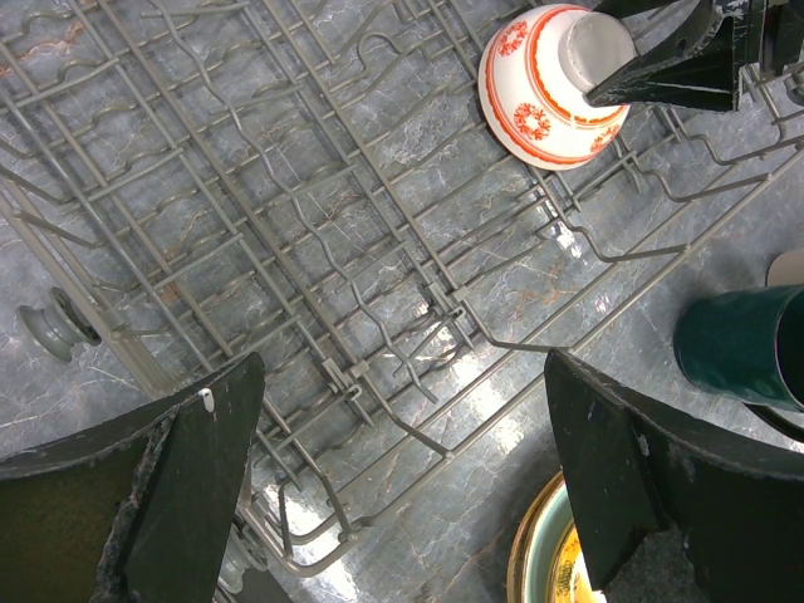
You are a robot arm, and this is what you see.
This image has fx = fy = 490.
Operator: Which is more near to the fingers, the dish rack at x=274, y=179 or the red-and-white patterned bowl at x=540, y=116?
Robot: dish rack
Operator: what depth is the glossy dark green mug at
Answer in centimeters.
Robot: 33.8
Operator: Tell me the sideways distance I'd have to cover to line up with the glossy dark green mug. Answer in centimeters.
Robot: 23.0 to the right
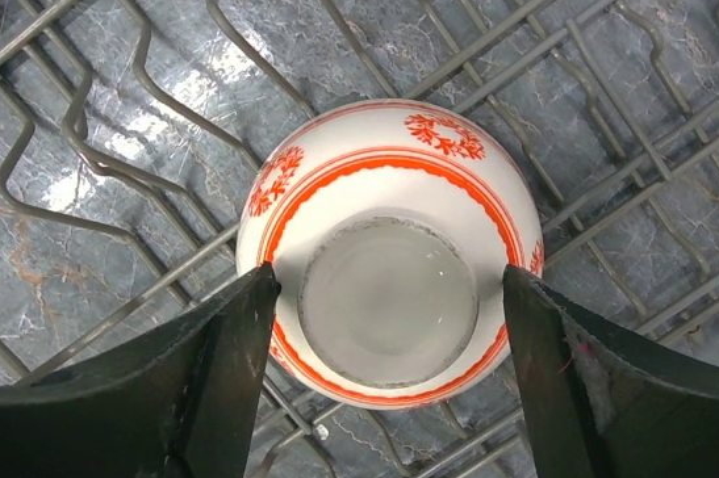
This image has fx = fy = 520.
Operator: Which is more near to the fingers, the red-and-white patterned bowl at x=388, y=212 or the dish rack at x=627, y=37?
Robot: red-and-white patterned bowl
